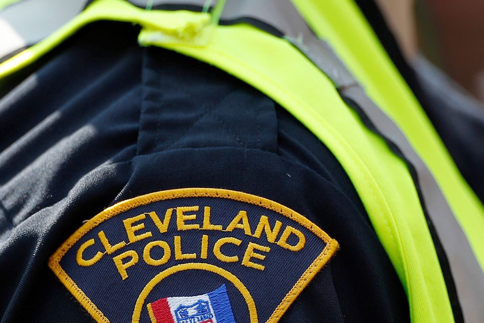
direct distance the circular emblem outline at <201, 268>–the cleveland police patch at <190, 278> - 0.006 meters.
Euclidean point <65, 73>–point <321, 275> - 0.163 meters.
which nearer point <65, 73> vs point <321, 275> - Point <321, 275>.
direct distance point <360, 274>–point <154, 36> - 0.145 meters.
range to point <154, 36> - 0.490 meters.
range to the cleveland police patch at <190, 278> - 0.429 meters.
